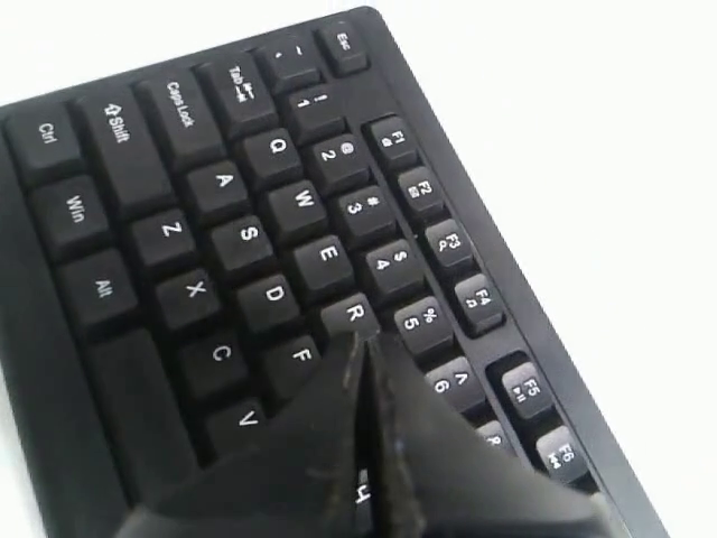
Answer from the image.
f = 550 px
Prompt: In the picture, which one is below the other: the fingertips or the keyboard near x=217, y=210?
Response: The fingertips appear below the keyboard near x=217, y=210 in the picture.

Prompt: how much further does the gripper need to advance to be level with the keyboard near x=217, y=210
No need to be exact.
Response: Looks like 0.05 m.

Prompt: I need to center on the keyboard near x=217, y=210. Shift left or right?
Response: Left, no doubt.

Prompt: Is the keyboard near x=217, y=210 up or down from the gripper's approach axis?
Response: Move the gripper up.

